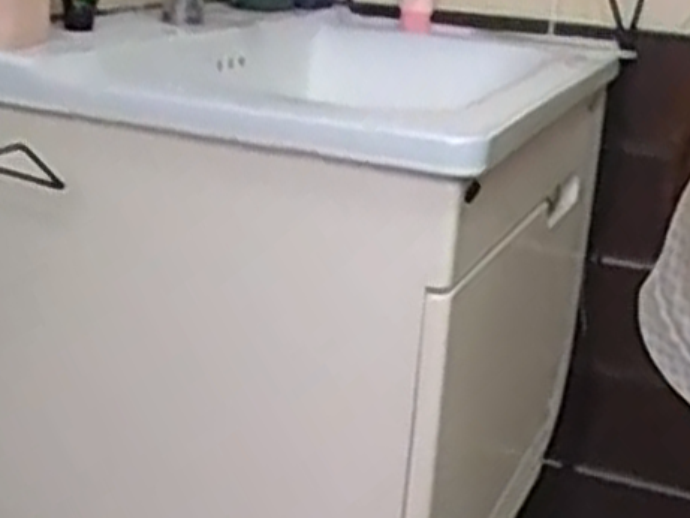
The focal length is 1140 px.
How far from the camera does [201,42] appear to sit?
1.178 m

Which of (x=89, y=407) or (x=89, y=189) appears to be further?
(x=89, y=407)

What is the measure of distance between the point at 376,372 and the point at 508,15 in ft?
2.366

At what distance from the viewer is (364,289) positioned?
839 mm

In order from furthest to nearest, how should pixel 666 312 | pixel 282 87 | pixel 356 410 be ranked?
pixel 282 87
pixel 356 410
pixel 666 312

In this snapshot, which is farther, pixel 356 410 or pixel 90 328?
pixel 90 328

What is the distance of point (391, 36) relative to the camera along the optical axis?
1.425m

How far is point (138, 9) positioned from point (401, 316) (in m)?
0.492

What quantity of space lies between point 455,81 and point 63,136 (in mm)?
597

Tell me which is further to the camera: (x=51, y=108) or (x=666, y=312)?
(x=51, y=108)

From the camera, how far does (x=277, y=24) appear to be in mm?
1325

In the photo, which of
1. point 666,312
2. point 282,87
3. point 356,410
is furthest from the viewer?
point 282,87

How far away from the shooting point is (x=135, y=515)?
1061mm

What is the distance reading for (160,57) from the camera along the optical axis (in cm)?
109.2

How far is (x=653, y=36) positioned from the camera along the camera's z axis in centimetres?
135.8

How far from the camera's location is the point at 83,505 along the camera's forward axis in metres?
1.034

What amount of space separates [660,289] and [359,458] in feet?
1.763

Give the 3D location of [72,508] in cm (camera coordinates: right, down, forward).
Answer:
(-24.7, 22.6, 103.2)

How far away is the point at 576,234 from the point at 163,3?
57.7 centimetres

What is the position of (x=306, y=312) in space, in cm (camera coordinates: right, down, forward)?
(-2.8, 3.8, 82.8)

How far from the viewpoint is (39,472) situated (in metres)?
1.008

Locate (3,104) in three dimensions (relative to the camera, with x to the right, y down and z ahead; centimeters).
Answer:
(-29.0, -13.2, 95.3)

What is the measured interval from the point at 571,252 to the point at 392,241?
625 millimetres
